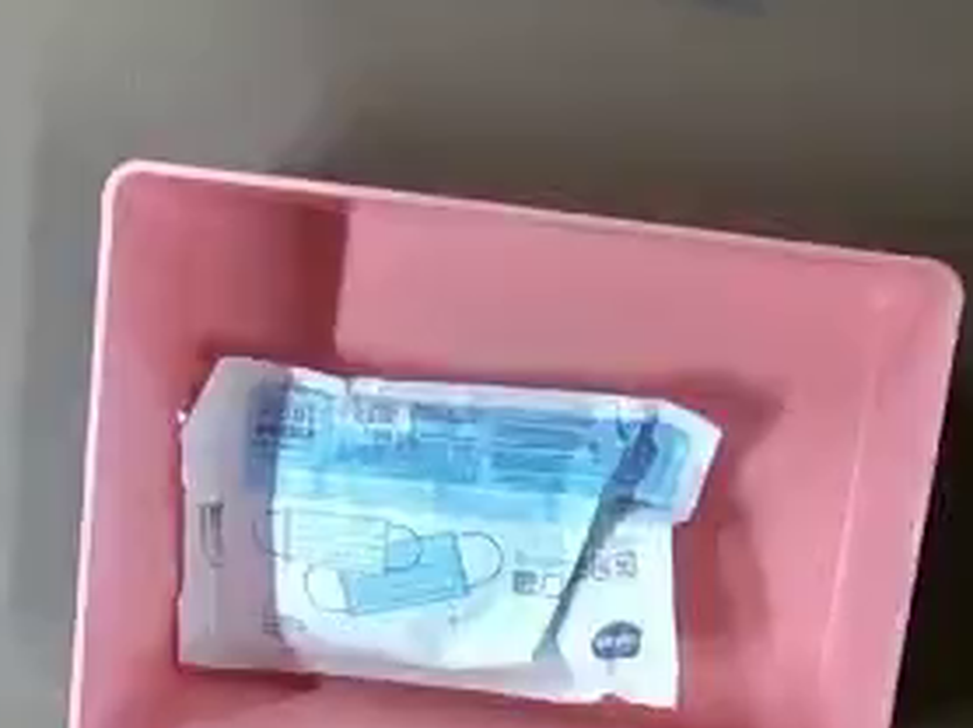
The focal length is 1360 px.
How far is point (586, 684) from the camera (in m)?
0.600
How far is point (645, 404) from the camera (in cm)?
58.6
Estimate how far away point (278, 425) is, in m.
0.600
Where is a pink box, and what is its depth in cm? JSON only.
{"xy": [813, 351], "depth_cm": 60.1}
